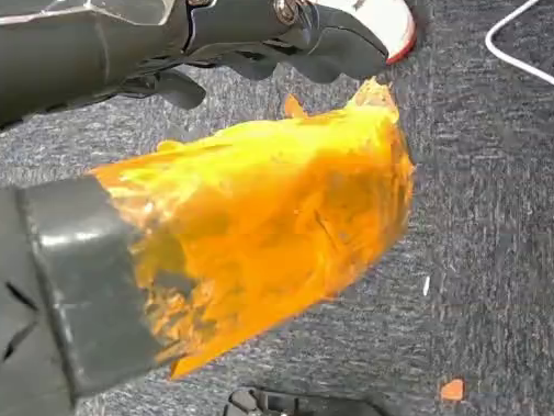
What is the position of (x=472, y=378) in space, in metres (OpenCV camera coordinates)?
(0.249, 0.218, 0.606)

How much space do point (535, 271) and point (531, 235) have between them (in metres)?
0.05

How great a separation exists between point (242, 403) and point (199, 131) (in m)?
0.46

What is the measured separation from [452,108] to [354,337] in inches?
14.04

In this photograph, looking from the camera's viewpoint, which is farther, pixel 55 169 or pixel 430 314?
pixel 55 169

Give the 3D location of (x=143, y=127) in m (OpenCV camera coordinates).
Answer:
(-0.253, -0.152, 0.879)

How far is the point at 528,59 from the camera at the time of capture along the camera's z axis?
650 mm

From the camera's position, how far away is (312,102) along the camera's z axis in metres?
0.76

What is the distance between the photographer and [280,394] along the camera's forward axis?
2.205 ft

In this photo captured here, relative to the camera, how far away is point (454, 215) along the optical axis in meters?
0.65

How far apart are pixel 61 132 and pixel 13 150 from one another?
135 mm

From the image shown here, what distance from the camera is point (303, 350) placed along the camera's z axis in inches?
27.34

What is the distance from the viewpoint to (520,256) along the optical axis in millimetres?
610

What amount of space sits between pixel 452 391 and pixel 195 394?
1.270 ft

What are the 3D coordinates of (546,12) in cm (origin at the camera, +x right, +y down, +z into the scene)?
(37.5, -27.2, 65.1)

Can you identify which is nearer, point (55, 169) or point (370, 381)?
point (370, 381)

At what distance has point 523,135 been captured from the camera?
63.6cm

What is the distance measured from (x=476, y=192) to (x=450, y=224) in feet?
0.18

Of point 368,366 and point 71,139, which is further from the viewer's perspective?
point 71,139

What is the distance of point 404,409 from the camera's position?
2.065ft

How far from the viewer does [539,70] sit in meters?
0.64
